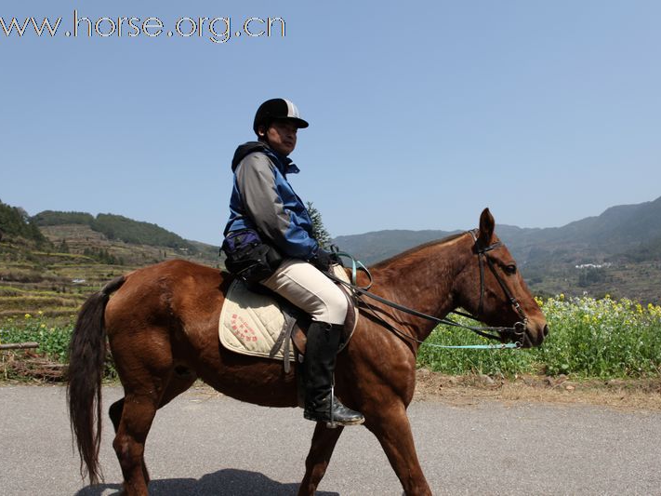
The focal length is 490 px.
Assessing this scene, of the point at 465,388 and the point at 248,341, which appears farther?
the point at 465,388

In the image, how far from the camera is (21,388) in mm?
7942

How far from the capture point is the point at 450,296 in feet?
13.6

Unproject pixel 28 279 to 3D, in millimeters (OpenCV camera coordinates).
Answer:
(-32304, 3383, 52935)

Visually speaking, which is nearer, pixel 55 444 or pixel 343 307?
pixel 343 307

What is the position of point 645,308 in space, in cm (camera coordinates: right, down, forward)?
(658, 126, 1016)

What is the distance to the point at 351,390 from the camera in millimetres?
3711

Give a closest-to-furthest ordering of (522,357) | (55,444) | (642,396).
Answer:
(55,444)
(642,396)
(522,357)

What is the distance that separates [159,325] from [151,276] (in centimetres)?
39

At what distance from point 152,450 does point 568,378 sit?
6181 mm

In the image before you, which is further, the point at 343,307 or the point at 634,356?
the point at 634,356

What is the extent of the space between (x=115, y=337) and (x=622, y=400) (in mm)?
6560

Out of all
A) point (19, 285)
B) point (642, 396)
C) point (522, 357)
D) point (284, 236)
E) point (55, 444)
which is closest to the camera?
point (284, 236)

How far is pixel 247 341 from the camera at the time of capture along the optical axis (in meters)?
3.62

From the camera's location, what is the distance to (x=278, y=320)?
368 cm

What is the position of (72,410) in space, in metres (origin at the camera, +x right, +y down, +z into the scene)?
(-2.09, 1.32, 4.02)

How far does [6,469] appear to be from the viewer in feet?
16.1

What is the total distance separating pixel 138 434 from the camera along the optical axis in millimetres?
3783

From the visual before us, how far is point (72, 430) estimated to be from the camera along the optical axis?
4.13m

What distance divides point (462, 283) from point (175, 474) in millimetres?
3365

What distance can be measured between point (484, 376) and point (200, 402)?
14.4 feet

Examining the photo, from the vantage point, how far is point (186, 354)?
382 centimetres

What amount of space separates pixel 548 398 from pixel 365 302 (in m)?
4.52
